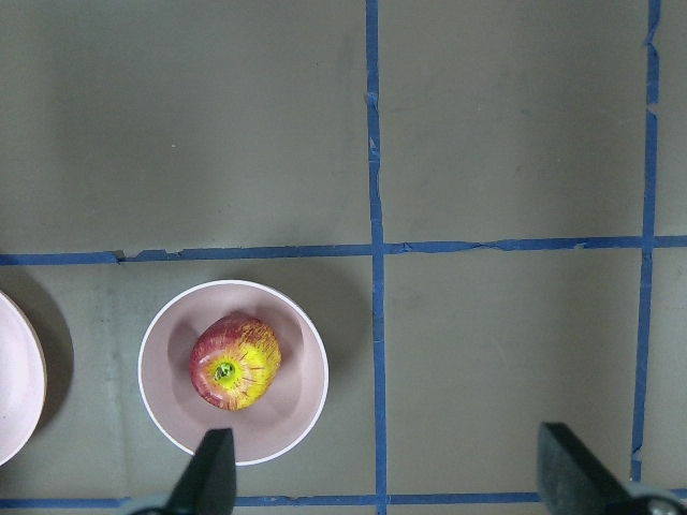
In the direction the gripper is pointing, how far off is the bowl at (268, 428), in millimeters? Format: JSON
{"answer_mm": 254}
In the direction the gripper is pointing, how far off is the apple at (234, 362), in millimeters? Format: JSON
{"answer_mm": 229}
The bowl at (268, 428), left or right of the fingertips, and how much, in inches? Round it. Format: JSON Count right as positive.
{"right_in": -3}
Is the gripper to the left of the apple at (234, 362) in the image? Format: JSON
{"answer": false}
